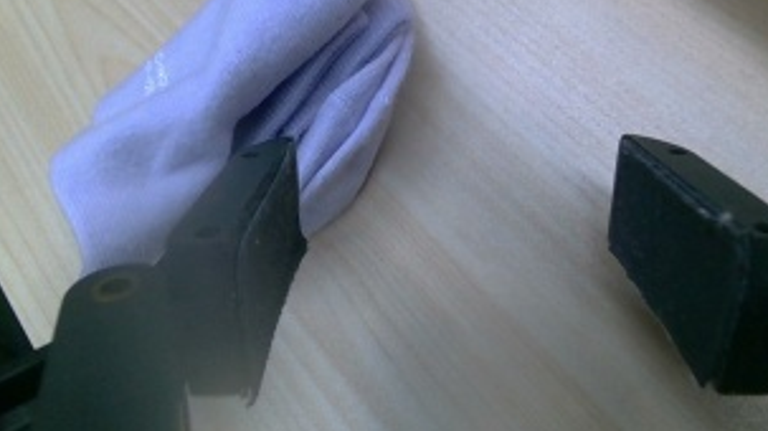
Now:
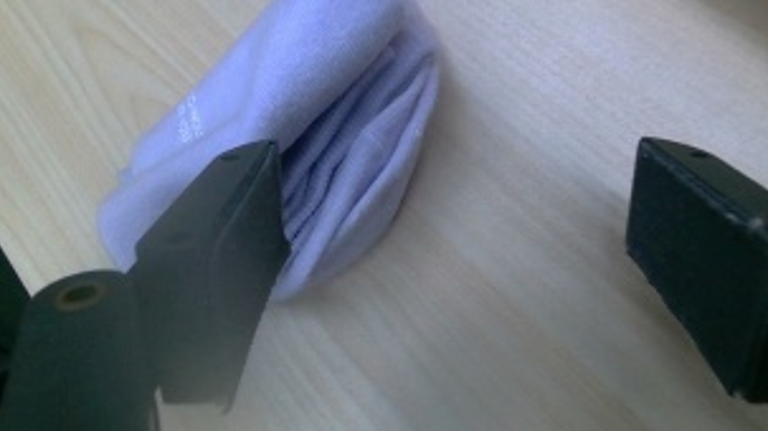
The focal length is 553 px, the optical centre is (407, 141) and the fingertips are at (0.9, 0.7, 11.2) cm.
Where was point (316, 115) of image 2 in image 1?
[284, 76]
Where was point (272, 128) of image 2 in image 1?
[236, 82]
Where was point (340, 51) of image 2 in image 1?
[311, 9]
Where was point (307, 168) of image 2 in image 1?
[274, 132]
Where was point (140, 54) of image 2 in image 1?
[113, 14]
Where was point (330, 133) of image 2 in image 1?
[299, 97]
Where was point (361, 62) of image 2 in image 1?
[332, 22]
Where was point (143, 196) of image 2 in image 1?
[98, 147]
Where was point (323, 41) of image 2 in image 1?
out of view
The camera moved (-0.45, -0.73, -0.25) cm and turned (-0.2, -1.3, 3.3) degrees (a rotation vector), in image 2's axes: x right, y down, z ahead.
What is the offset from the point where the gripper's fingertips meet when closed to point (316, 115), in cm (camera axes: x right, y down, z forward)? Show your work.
Match in image 1: (284, 76)
Lens distortion: small
With the camera's turn undone = (284, 76) rotated by (0.2, 1.3, -3.3) degrees = (293, 81)
Disparity in y = 81 − 115 = -34 px
Pixels from centre = 81 − 141 = -60 px
Depth = (focal length × move down − pixels from centre × move ahead) ÷ disparity = (553 × (-0.73) − (-60) × (-0.25)) ÷ (-34) = (-403.69 − 15) ÷ (-34) = -418.69 ÷ (-34) = 12.3 cm
Right of the camera = (x − centre x) × depth ÷ focal length = (316 − 407) × 12.3 ÷ 553 = -2.0 cm
Down from the camera = (y − centre y) × depth ÷ focal length = (115 − 141) × 12.3 ÷ 553 = -0.6 cm
Offset = (right, down, depth) − fingertips = (-2.0, -0.6, 12.3) − (0.9, 0.7, 11.2) = (-2.9, -1.3, 1.1) cm
Between the fingers? maybe
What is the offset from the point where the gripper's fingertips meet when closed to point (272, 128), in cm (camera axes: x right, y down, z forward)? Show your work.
Match in image 1: (236, 82)
Lens distortion: small
With the camera's turn undone = (236, 82) rotated by (0.2, 1.3, -3.3) degrees = (246, 90)
Disparity in y = 90 − 128 = -38 px
Pixels from centre = 90 − 141 = -51 px
Depth = (focal length × move down − pixels from centre × move ahead) ÷ disparity = (553 × (-0.73) − (-51) × (-0.25)) ÷ (-38) = (-403.69 − 12.75) ÷ (-38) = -416.44 ÷ (-38) = 11.0 cm
Right of the camera = (x − centre x) × depth ÷ focal length = (272 − 407) × 11.0 ÷ 553 = -2.7 cm
Down from the camera = (y − centre y) × depth ÷ focal length = (128 − 141) × 11.0 ÷ 553 = -0.3 cm
Offset = (right, down, depth) − fingertips = (-2.7, -0.3, 11.0) − (0.9, 0.7, 11.2) = (-3.6, -1.0, -0.2) cm
Between the fingers? maybe
